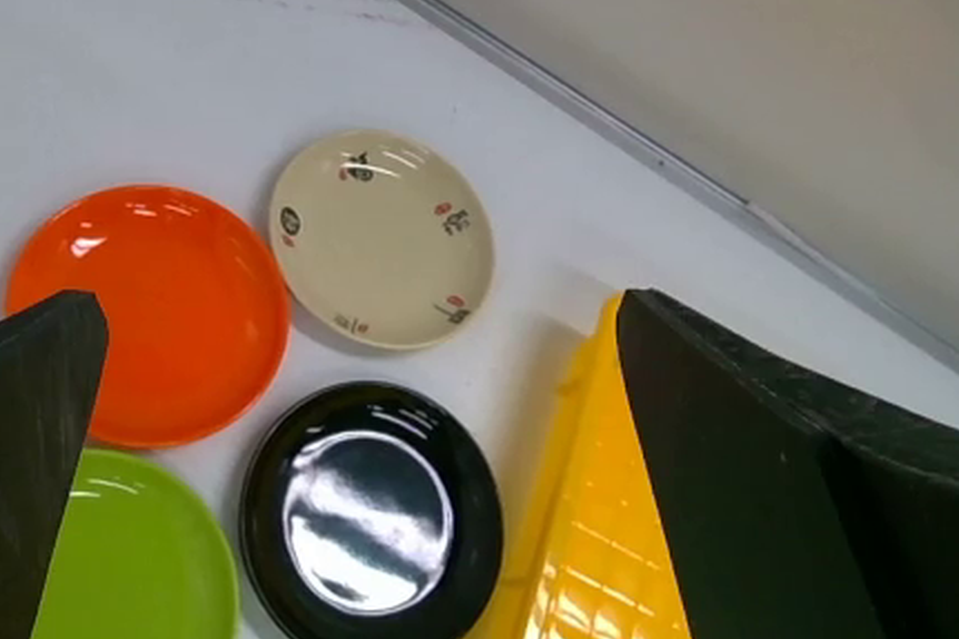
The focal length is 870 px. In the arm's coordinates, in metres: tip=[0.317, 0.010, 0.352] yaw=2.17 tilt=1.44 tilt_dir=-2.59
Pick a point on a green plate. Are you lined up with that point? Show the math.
Green plate: pixel (134, 628)
Where the gripper would land if it went straight down: (128, 578)
Offset right in the picture ≈ 0.006 m
Offset up in the picture ≈ -0.022 m
Picture right, in the arm's axes = (cos(yaw), sin(yaw)) = (cos(2.17), sin(2.17)) = (-0.564, 0.826)
Picture up, in the arm's axes = (-sin(yaw), cos(yaw)) = (-0.826, -0.564)
Move = offset right × picture right + offset up × picture up = 0.006 × (-0.564, 0.826) + (-0.022) × (-0.826, -0.564) = (0.015, 0.017) m
Target = tip + move = (0.317, 0.010) + (0.015, 0.017) = (0.332, 0.027) m
Length of the move = √(0.015² + 0.017²) = 0.023 m
Lined up (within 0.02 m)? 0.023 ≥ 0.02, so no
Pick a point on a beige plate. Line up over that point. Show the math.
Beige plate: pixel (381, 239)
Where the gripper would land if it went straight down: (128, 578)
Offset right in the picture ≈ 0.127 m
Offset up in the picture ≈ 0.210 m
Picture right, in the arm's axes = (cos(yaw), sin(yaw)) = (cos(2.17), sin(2.17)) = (-0.564, 0.826)
Picture up, in the arm's axes = (-sin(yaw), cos(yaw)) = (-0.826, -0.564)
Move = offset right × picture right + offset up × picture up = 0.127 × (-0.564, 0.826) + 0.210 × (-0.826, -0.564) = (-0.245, -0.014) m
Target = tip + move = (0.317, 0.010) + (-0.245, -0.014) = (0.072, -0.004) m
Length of the move = √((-0.245)² + (-0.014)²) = 0.245 m
Already lined up (within 0.02 m)? 0.245 ≥ 0.02, so no
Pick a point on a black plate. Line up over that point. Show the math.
Black plate: pixel (372, 517)
Where the gripper would land if it went straight down: (128, 578)
Offset right in the picture ≈ 0.125 m
Offset up in the picture ≈ 0.038 m
Picture right, in the arm's axes = (cos(yaw), sin(yaw)) = (cos(2.17), sin(2.17)) = (-0.564, 0.826)
Picture up, in the arm's axes = (-sin(yaw), cos(yaw)) = (-0.826, -0.564)
Move = offset right × picture right + offset up × picture up = 0.125 × (-0.564, 0.826) + 0.038 × (-0.826, -0.564) = (-0.102, 0.082) m
Target = tip + move = (0.317, 0.010) + (-0.102, 0.082) = (0.215, 0.092) m
Length of the move = √((-0.102)² + 0.082²) = 0.131 m
Already lined up (within 0.02 m)? 0.131 ≥ 0.02, so no
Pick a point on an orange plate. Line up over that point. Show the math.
Orange plate: pixel (190, 288)
Where the gripper would land if it went straight down: (128, 578)
Offset right in the picture ≈ 0.011 m
Offset up in the picture ≈ 0.155 m
Picture right, in the arm's axes = (cos(yaw), sin(yaw)) = (cos(2.17), sin(2.17)) = (-0.564, 0.826)
Picture up, in the arm's axes = (-sin(yaw), cos(yaw)) = (-0.826, -0.564)
Move = offset right × picture right + offset up × picture up = 0.011 × (-0.564, 0.826) + 0.155 × (-0.826, -0.564) = (-0.134, -0.078) m
Target = tip + move = (0.317, 0.010) + (-0.134, -0.078) = (0.183, -0.068) m
Length of the move = √((-0.134)² + (-0.078)²) = 0.155 m
Already lined up (within 0.02 m)? 0.155 ≥ 0.02, so no
